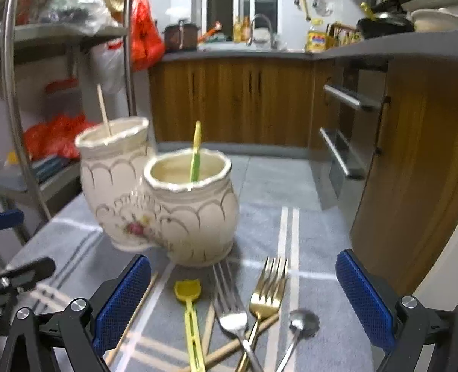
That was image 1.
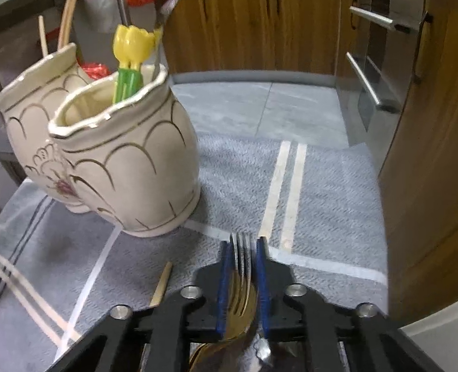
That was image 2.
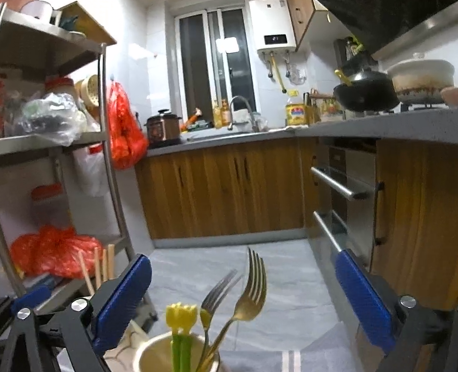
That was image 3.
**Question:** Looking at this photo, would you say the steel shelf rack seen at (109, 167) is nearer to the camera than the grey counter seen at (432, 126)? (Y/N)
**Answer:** N.

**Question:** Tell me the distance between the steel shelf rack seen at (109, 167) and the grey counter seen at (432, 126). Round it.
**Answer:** 96cm.

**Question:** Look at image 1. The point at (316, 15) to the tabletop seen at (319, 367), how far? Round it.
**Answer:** 221cm.

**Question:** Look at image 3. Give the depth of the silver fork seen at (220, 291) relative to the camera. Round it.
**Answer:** 18cm.

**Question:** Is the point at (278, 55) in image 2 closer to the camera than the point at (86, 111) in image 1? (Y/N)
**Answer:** N.

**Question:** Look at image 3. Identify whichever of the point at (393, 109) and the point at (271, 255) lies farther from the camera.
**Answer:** The point at (271, 255).

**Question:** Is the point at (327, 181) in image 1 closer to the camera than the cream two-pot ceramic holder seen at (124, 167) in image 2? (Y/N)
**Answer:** N.

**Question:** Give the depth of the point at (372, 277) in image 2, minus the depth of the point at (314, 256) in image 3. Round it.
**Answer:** -120cm.

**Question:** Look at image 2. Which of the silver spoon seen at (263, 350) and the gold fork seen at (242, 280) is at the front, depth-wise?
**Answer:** The silver spoon.

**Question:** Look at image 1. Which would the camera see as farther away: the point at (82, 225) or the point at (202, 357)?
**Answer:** The point at (82, 225).

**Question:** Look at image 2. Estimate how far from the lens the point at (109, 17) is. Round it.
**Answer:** 75cm.

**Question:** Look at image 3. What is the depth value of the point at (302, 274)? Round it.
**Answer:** 119cm.

